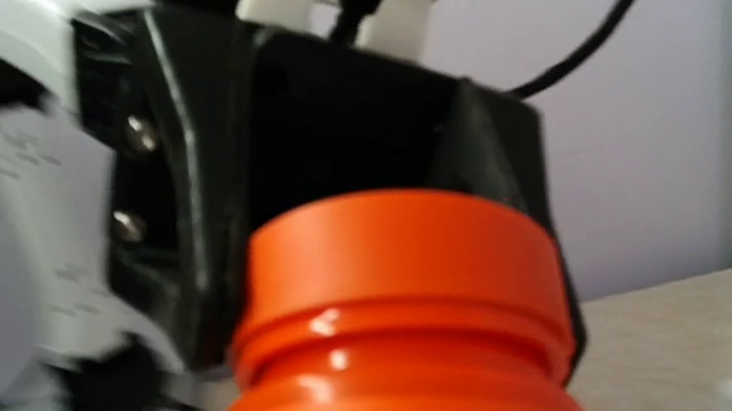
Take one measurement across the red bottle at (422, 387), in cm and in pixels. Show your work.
Real size ≈ 4.3 cm
Endpoints: (242, 387), (562, 387)
Apparent size = 562 - 242 = 320 px
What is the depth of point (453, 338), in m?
0.073
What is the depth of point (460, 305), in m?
0.073
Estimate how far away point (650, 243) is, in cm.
81.5
